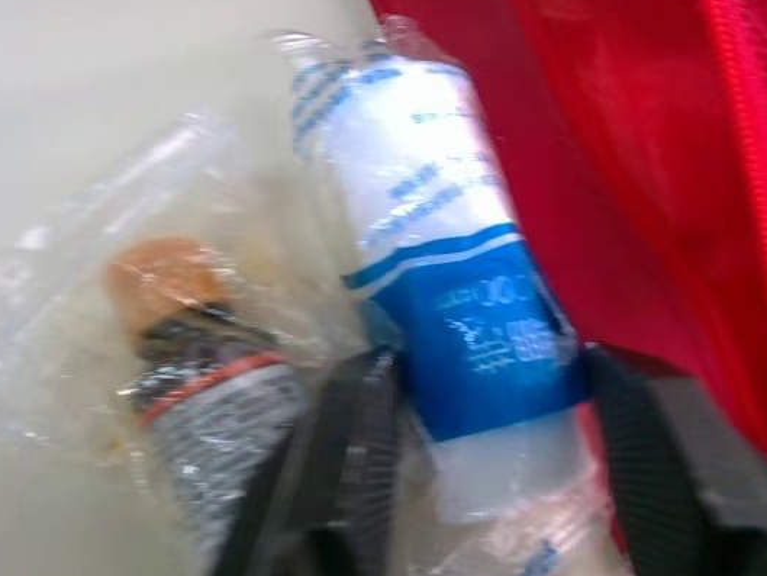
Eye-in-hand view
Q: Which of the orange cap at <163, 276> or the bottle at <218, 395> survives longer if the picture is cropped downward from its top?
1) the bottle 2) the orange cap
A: 1
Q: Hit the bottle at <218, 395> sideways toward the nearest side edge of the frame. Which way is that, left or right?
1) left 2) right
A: 1
